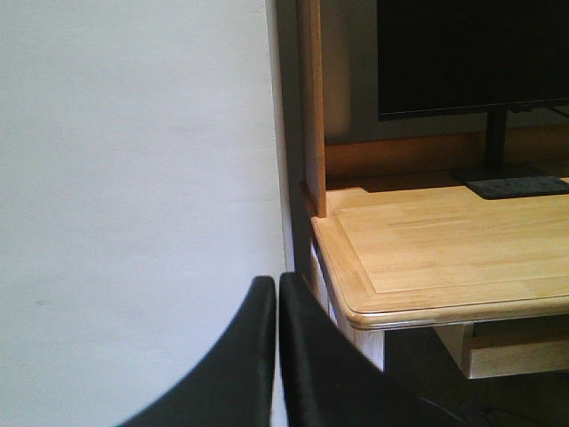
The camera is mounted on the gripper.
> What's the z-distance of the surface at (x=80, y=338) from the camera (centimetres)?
About 85.2 centimetres.
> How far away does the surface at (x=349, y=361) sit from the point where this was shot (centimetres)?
About 7.7 centimetres.
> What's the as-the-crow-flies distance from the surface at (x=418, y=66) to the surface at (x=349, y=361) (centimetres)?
About 78.6 centimetres.
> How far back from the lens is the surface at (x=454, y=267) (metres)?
About 0.583 metres.
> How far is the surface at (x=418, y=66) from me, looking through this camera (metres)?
About 0.782 metres.
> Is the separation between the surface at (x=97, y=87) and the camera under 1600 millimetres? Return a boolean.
True
